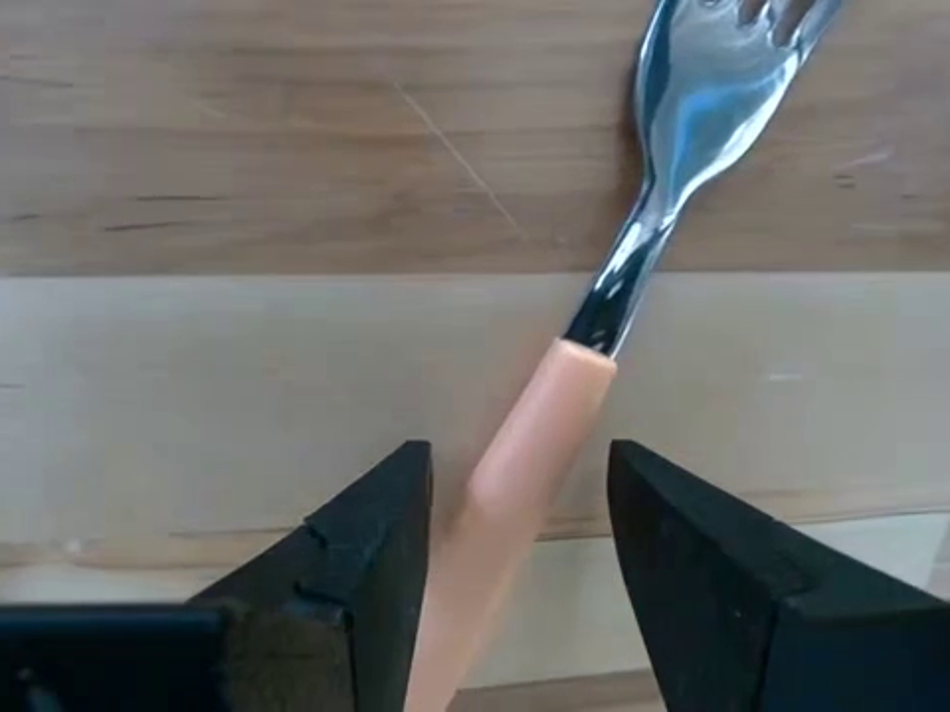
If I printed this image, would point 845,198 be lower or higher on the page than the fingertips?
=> Point 845,198 is higher in the image.
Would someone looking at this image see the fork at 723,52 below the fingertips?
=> No.
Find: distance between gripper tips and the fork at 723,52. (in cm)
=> I estimate 7.1 cm.
